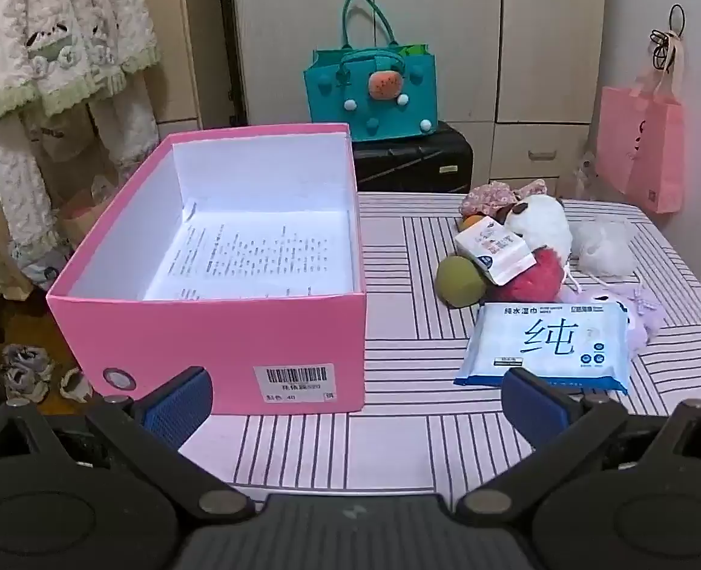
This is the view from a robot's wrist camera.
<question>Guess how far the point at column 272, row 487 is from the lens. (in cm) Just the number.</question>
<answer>26.5</answer>
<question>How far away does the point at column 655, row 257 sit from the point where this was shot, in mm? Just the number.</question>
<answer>452</answer>
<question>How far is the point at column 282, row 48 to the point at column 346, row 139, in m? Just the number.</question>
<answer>0.750</answer>
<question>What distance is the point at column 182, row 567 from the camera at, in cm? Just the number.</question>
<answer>4.6</answer>
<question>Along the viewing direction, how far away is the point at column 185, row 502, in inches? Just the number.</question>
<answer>2.4</answer>
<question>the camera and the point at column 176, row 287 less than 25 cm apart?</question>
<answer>no</answer>
